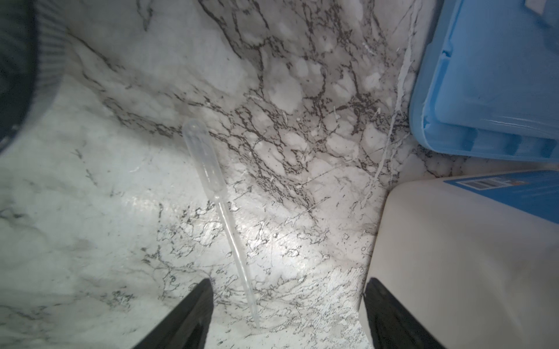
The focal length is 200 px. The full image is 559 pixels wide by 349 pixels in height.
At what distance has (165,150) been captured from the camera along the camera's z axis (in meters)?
0.12

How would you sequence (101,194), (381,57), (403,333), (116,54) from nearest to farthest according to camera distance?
(403,333)
(116,54)
(101,194)
(381,57)

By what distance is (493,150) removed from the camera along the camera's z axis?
0.21 m

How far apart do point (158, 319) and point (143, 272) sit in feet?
0.16

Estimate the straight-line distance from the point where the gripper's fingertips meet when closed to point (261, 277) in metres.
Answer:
0.10

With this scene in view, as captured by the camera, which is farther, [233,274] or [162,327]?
[233,274]

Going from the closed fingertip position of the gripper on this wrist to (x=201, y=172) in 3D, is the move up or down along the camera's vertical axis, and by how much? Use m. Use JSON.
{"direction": "up", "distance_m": 0.055}

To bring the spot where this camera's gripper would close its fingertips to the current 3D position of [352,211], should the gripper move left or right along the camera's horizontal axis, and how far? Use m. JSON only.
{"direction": "right", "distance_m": 0.064}

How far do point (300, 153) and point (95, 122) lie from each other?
4.92 inches

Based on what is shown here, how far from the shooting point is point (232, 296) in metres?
0.18

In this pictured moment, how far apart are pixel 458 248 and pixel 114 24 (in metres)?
0.23

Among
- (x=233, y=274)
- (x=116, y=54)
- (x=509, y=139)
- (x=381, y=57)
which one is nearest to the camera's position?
(x=116, y=54)

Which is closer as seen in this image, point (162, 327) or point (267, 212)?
point (162, 327)

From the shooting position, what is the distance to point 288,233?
0.18m

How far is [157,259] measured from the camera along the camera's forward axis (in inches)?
5.82

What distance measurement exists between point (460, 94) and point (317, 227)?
6.59 inches

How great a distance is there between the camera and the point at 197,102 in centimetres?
12.0

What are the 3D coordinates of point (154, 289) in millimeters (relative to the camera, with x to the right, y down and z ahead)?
(-107, 83, 156)

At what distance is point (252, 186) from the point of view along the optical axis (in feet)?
0.49

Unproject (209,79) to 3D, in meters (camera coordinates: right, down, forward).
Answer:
(-0.047, -0.056, 0.117)

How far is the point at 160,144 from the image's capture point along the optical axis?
0.399 feet

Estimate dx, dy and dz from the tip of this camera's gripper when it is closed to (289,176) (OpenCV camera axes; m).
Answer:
(0.002, -0.053, 0.062)

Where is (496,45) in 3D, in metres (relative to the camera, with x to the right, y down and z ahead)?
(0.174, -0.105, 0.163)

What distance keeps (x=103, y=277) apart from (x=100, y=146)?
92mm

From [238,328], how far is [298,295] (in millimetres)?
68

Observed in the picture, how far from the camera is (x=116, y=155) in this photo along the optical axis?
0.12m

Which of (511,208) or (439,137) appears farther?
(439,137)
